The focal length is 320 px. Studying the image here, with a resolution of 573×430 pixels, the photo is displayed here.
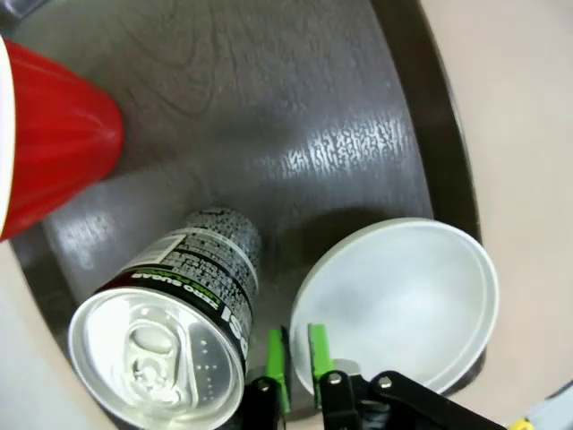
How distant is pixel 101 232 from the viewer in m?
0.177

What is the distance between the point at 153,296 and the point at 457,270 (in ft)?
0.497

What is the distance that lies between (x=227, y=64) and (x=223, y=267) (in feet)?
0.357

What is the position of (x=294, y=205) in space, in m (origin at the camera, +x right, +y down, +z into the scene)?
(0.008, -0.009, 0.181)

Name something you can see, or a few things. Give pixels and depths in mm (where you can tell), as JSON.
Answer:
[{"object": "red cup", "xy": [50, 151]}, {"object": "dark can", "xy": [175, 331], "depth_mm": 86}, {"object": "tray", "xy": [269, 107], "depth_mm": 165}]

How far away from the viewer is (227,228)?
155 millimetres

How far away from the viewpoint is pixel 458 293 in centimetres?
17.0

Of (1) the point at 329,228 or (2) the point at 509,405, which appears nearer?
(1) the point at 329,228

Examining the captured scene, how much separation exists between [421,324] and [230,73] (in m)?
0.177

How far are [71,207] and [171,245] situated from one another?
0.101m

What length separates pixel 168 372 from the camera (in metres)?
0.087

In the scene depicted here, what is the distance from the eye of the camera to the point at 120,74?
0.155 meters

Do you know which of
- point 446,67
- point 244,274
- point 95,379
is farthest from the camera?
point 446,67

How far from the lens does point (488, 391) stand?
253mm

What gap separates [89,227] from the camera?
0.175 meters

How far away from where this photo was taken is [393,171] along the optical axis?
0.594 feet

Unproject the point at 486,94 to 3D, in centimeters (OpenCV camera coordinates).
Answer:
(14.0, -8.6, 17.6)
